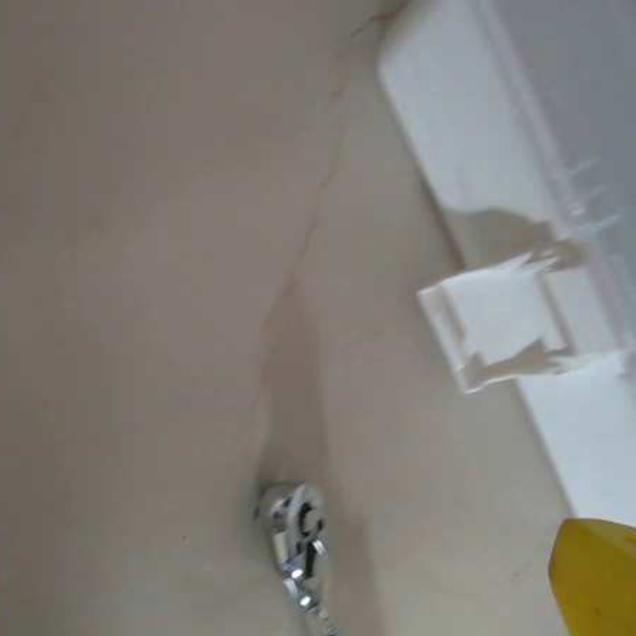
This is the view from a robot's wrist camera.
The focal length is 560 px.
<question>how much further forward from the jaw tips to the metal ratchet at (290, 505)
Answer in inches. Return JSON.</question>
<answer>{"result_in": 3.5}</answer>
